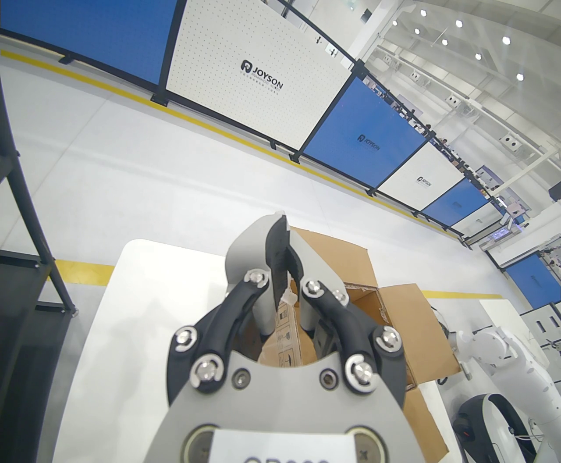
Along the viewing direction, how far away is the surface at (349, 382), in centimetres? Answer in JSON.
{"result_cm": 5.6}
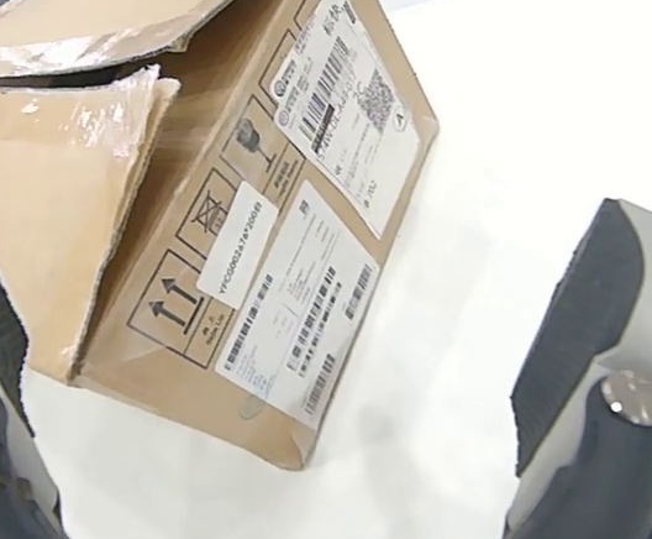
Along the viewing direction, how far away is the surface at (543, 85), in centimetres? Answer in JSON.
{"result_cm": 35.8}
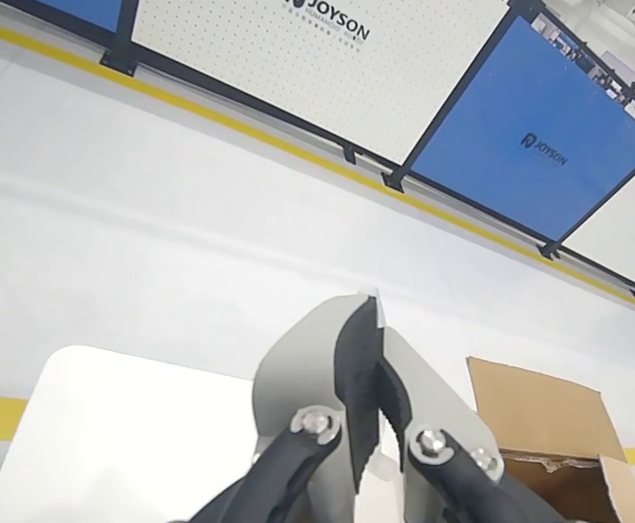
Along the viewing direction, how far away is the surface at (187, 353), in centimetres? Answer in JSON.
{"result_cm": 125.4}
